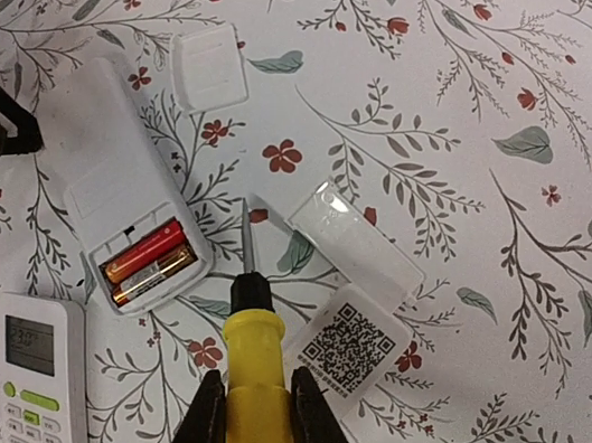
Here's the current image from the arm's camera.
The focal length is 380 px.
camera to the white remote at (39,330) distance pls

161 millimeters

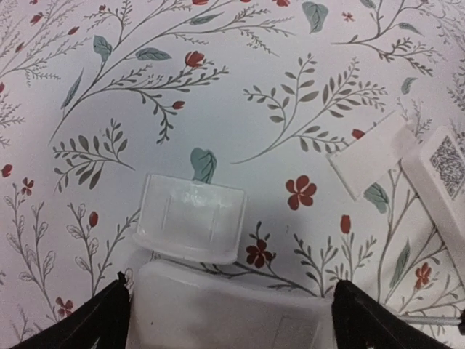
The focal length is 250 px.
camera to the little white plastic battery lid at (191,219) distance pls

115 millimeters

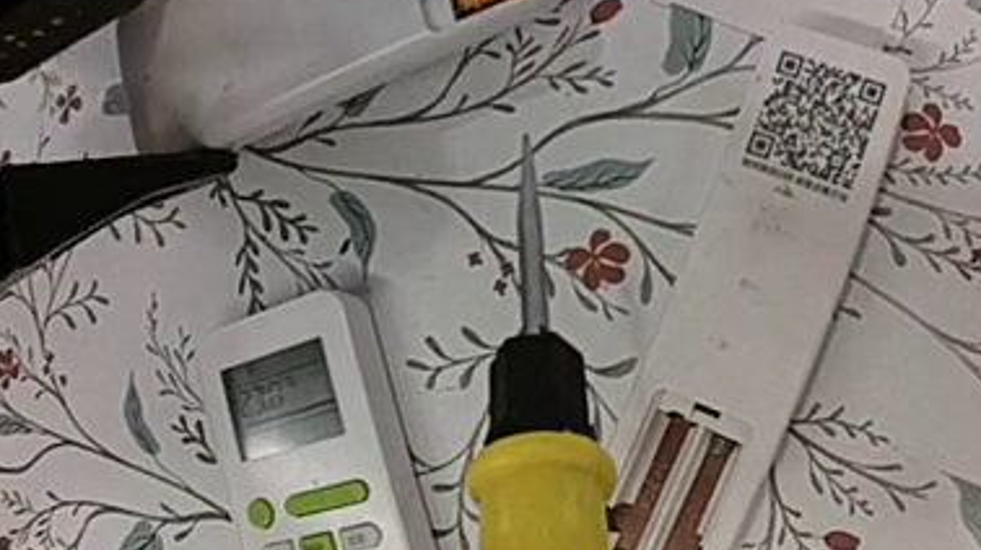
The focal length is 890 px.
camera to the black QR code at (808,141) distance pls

189 millimeters

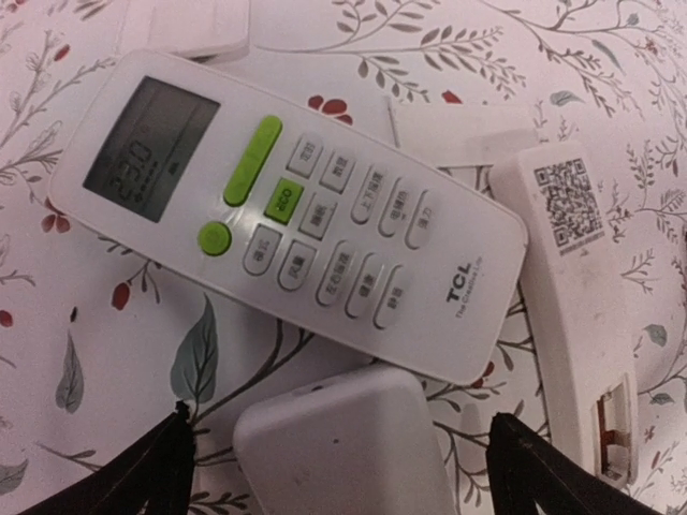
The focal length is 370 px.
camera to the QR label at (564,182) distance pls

102 millimeters

